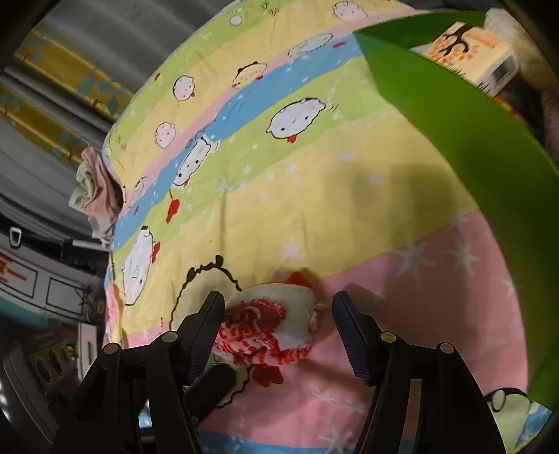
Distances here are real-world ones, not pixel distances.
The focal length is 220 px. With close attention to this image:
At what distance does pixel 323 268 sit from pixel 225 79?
50.6 cm

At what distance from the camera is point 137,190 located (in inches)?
20.62

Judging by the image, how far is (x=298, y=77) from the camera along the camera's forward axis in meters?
0.251

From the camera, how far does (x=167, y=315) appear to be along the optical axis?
9.00 inches

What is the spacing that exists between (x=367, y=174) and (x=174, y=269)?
24.0cm

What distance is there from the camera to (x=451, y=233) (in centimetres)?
9.3

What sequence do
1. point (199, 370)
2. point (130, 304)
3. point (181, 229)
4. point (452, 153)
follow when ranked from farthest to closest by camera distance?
point (130, 304), point (181, 229), point (452, 153), point (199, 370)

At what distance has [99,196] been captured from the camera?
562 mm

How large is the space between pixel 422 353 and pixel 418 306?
0.037m

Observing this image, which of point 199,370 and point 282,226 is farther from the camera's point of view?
point 282,226

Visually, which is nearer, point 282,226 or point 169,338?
point 169,338

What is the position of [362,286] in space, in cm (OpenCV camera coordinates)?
(4.9, 2.8, 11.8)

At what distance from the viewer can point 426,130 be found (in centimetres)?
11.3

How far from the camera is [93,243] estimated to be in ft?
3.440

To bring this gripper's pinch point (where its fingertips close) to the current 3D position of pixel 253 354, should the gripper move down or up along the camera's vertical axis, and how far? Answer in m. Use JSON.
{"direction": "down", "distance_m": 0.028}

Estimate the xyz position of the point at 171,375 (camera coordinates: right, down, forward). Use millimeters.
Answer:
(-33, 43, 51)

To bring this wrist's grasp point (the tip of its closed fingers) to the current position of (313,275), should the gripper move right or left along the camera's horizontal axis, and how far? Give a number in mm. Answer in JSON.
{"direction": "right", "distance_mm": 22}

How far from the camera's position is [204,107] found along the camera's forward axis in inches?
17.14

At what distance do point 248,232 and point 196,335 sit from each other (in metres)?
0.125

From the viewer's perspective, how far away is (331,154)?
0.167m

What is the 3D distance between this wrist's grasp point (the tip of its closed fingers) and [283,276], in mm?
26

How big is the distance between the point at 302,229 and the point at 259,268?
0.149 feet

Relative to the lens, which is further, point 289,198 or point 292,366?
point 289,198

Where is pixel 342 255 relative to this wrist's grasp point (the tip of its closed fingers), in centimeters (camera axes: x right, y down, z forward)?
(4.0, -2.6, 0.3)

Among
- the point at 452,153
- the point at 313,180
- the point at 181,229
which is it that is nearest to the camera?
the point at 452,153

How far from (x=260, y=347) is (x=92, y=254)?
59.28 inches

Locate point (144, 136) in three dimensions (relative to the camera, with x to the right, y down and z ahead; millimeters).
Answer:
(-388, -299, 486)
